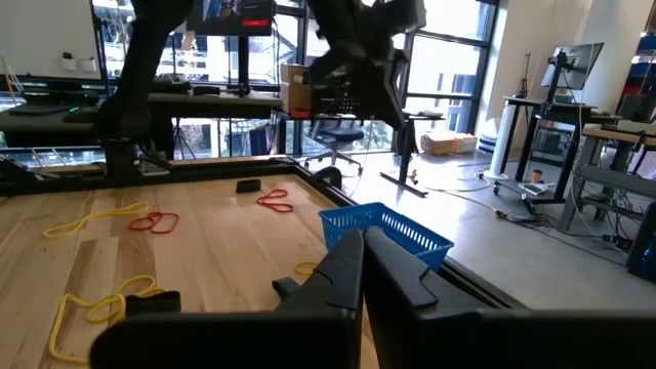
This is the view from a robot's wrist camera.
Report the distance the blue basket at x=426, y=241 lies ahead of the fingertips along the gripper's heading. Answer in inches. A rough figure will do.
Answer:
roughly 11 in
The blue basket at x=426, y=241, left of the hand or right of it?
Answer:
right
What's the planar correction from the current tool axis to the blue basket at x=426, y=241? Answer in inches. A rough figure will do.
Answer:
right: 4 in; down: 7 in
